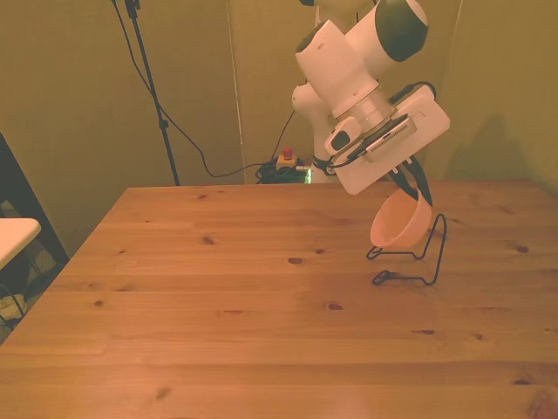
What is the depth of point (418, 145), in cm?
56.1
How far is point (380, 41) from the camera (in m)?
0.536
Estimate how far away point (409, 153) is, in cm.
56.6
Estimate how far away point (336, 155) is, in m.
0.572
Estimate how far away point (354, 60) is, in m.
0.520
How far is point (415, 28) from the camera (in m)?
0.516
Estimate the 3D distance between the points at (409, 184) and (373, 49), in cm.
22.7
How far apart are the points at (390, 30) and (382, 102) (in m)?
0.106
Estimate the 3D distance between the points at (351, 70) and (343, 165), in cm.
14.8
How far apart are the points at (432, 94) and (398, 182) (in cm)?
14.7
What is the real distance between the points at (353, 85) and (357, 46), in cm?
8.5
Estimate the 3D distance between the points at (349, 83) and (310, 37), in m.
0.090
